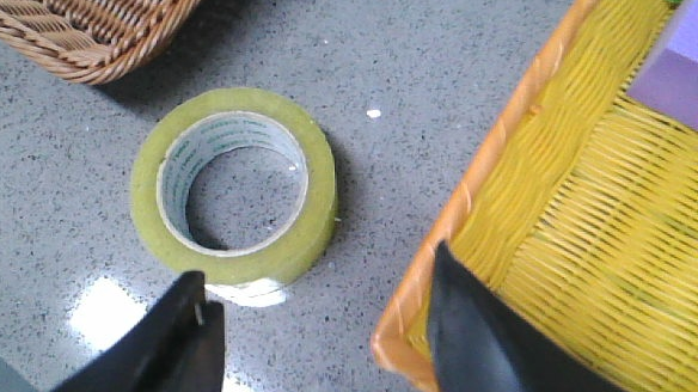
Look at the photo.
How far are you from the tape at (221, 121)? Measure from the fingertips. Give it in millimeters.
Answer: About 228 mm straight-line.
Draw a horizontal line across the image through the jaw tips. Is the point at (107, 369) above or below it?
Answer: In the image, the point at (107, 369) is below the jaw tips.
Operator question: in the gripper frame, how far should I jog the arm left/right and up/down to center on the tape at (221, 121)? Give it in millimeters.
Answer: The alignment correction needed for the tape at (221, 121) in the gripper's own frame is 56 mm to the left and 31 mm down.
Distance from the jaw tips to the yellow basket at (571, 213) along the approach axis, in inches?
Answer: 7.9 in along the approach axis.
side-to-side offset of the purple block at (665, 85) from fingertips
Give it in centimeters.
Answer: I'd say 18.8 cm to the right.
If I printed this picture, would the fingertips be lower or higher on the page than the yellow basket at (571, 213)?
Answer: In the picture, the fingertips appear lower than the yellow basket at (571, 213).
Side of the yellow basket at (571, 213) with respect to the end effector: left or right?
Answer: Right, judging by the image.
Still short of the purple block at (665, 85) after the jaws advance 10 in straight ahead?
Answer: No.
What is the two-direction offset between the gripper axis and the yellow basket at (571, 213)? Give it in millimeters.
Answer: Move 140 mm to the right and 79 mm down.
